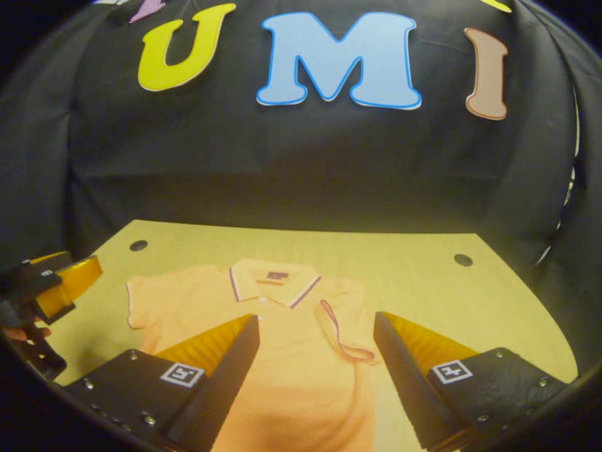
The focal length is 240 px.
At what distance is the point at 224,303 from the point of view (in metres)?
0.372

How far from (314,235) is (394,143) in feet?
1.064

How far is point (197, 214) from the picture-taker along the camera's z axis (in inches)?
23.92

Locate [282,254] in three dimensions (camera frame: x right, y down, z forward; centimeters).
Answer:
(-4.1, 7.4, 52.0)

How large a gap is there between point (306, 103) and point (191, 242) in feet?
1.517

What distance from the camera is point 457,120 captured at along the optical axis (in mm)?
395

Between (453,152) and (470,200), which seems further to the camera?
(470,200)

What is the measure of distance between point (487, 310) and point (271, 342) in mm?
413

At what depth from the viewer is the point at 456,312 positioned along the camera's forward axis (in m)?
0.335

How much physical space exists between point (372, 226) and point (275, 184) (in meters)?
0.281

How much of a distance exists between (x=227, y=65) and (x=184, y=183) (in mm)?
360

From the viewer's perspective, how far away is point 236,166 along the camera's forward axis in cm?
52.1

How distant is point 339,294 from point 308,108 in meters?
0.423

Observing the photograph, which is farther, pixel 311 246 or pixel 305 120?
pixel 311 246

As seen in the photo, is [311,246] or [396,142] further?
[311,246]

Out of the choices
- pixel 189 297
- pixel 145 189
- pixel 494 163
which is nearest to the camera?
pixel 189 297

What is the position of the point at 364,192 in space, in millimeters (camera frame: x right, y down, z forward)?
(154, -90, 540)

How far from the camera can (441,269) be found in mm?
455

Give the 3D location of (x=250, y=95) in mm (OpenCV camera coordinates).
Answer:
(-116, -324, 428)

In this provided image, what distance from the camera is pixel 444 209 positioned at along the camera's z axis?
21.69 inches

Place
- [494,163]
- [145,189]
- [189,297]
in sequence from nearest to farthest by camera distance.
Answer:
[189,297] < [494,163] < [145,189]

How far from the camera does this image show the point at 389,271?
18.24 inches

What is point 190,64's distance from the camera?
37.7 centimetres
